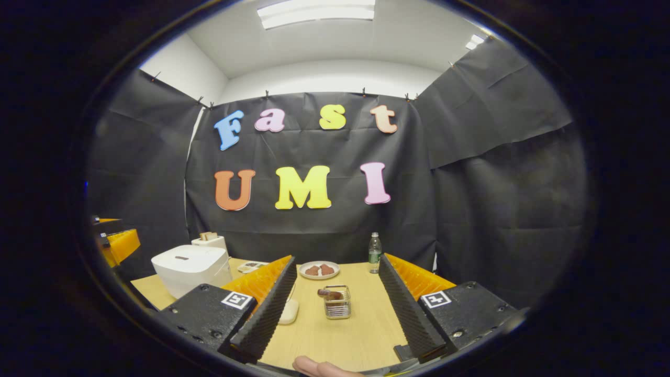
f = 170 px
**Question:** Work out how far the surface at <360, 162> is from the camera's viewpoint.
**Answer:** 42.6 in.

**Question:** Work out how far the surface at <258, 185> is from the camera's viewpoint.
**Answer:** 39.5 in.

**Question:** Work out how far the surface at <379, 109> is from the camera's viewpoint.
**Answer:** 44.9 in.

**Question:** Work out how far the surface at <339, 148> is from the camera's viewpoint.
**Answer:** 42.9 in.

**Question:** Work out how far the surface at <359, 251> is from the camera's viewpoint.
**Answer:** 39.0 in.

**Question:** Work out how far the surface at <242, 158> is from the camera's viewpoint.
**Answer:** 39.6 in.

